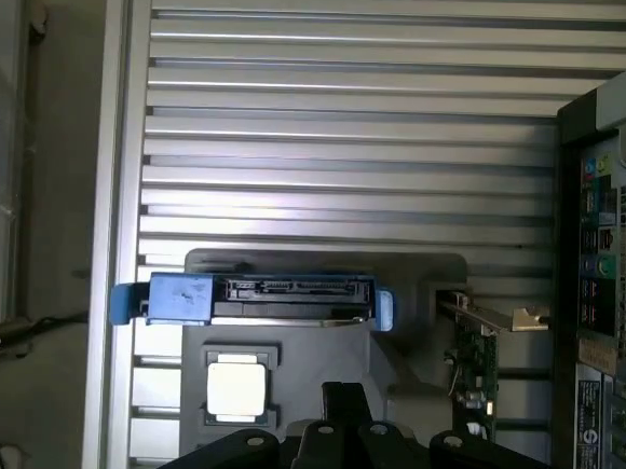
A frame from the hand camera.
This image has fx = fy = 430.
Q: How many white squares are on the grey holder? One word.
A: One
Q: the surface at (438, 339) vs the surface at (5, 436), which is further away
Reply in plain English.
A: The surface at (5, 436) lies farther out.
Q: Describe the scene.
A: A black gripper reaches over a slatted metal work surface with a dark grey holder on it. The holder carries a blue-ended computer part, a white square piece and an upright green circuit board. Part of a computer's port panel is visible on the right.
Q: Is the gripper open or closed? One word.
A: Closed
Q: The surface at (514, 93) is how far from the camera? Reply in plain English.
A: The depth is 33.7 centimetres.
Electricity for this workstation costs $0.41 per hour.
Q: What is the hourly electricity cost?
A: $0.41 per hour
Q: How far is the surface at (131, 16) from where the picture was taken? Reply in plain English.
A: The camera is 34.0 centimetres from the surface at (131, 16).
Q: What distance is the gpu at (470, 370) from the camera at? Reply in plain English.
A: It's about 26.4 centimetres away.
